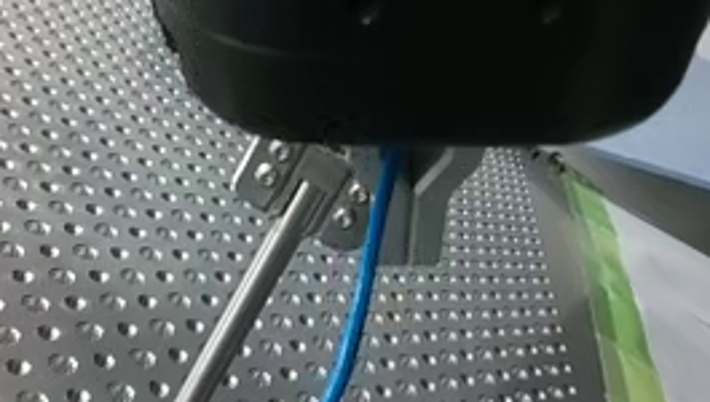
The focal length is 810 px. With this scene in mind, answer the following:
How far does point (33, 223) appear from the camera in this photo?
12.27 inches

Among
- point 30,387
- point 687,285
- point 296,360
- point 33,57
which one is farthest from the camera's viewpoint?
point 687,285

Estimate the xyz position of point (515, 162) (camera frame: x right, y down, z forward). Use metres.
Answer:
(0.144, -0.035, 0.731)

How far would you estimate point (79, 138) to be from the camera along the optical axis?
38.5 cm

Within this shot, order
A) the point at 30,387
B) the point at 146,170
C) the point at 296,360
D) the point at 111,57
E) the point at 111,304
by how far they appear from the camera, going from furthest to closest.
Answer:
1. the point at 111,57
2. the point at 146,170
3. the point at 296,360
4. the point at 111,304
5. the point at 30,387

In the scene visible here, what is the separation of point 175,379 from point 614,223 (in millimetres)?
541

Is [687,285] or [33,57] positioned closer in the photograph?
[33,57]

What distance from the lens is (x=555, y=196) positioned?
2.286ft

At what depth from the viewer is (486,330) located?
423 millimetres

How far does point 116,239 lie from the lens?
328mm

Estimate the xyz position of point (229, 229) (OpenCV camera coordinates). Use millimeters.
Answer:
(-59, 13, 380)

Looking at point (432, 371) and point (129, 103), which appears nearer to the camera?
point (432, 371)

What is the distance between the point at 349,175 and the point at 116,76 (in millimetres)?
322

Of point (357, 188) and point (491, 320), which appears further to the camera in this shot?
point (491, 320)

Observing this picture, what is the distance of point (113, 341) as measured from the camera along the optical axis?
10.89 inches

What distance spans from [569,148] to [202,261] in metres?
0.600

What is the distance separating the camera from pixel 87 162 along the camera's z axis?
36.7 centimetres

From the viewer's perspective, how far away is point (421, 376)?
1.163 ft

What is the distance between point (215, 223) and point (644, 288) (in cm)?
37.7

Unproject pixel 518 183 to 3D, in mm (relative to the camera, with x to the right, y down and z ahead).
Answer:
(136, -14, 678)

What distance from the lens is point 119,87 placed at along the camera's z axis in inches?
17.80

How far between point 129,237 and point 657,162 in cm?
59.7

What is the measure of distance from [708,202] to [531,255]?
73.8 cm
